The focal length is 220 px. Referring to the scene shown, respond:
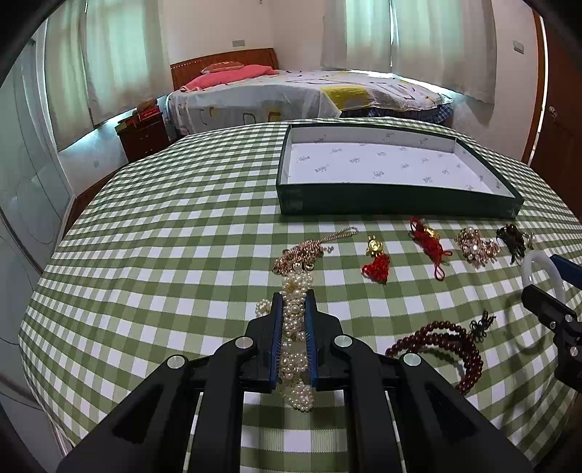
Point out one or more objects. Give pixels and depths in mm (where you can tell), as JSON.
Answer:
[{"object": "counter", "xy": [163, 254], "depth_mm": 196}, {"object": "gold chain", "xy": [303, 252]}, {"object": "bangle", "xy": [538, 267]}, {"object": "pearls", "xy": [295, 338], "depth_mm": 112}]

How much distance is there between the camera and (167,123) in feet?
5.867

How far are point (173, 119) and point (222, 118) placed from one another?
1.157 m

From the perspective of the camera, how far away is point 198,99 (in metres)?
1.151

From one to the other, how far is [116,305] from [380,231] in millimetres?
260

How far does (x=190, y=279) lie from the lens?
6.81 inches

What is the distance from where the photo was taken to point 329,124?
33.8cm

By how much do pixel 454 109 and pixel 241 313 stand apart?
1991 mm

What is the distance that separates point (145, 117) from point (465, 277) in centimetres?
228.8

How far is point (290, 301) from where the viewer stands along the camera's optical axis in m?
0.123

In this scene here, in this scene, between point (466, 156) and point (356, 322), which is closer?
point (356, 322)

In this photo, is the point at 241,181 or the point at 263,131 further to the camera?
the point at 263,131

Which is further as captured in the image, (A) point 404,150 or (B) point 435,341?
(A) point 404,150

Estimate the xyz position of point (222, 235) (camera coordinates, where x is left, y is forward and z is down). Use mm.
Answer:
(69, 209, -8)

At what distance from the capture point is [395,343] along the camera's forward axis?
0.409ft

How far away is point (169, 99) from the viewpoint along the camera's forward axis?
1.594 m

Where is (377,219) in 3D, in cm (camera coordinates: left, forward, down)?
(-8.2, 21.1, -2.4)

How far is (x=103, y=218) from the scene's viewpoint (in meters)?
0.262
